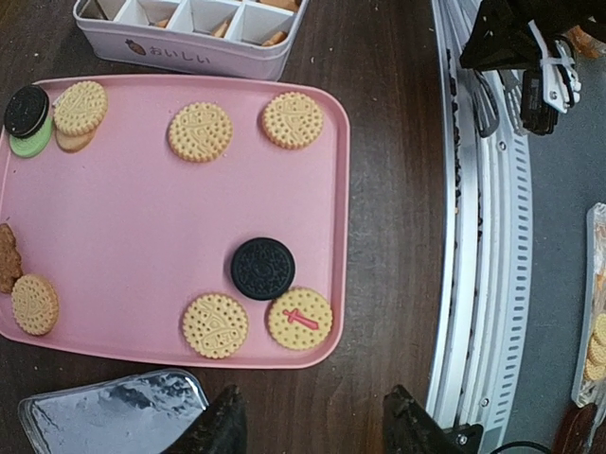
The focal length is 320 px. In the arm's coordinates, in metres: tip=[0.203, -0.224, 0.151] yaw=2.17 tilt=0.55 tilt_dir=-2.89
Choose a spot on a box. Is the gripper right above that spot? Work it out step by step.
Box: at (127, 37)
Going straight down, the gripper lands at: (277, 324)
Gap right in the picture ≈ -0.126 m
Gap up in the picture ≈ 0.209 m
Picture right, in the arm's axes = (cos(yaw), sin(yaw)) = (cos(2.17), sin(2.17)) = (-0.564, 0.826)
Picture up, in the arm's axes = (-sin(yaw), cos(yaw)) = (-0.826, -0.564)
Move = gap right × picture right + gap up × picture up = -0.126 × (-0.564, 0.826) + 0.209 × (-0.826, -0.564) = (-0.102, -0.222) m
Target = tip + move = (0.203, -0.224) + (-0.102, -0.222) = (0.101, -0.446) m
Distance to move = √((-0.102)² + (-0.222)²) = 0.244 m
Lined up (within 0.02 m)? 0.244 ≥ 0.02, so no
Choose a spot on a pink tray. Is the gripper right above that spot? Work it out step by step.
Pink tray: at (133, 229)
Going straight down, the gripper lands at: (277, 324)
Gap right in the picture ≈ -0.109 m
Gap up in the picture ≈ 0.067 m
Picture right, in the arm's axes = (cos(yaw), sin(yaw)) = (cos(2.17), sin(2.17)) = (-0.564, 0.826)
Picture up, in the arm's axes = (-sin(yaw), cos(yaw)) = (-0.826, -0.564)
Move = gap right × picture right + gap up × picture up = -0.109 × (-0.564, 0.826) + 0.067 × (-0.826, -0.564) = (0.006, -0.128) m
Target = tip + move = (0.203, -0.224) + (0.006, -0.128) = (0.209, -0.352) m
Distance to move = √(0.006² + (-0.128)²) = 0.128 m
Lined up (within 0.02 m)? 0.128 ≥ 0.02, so no
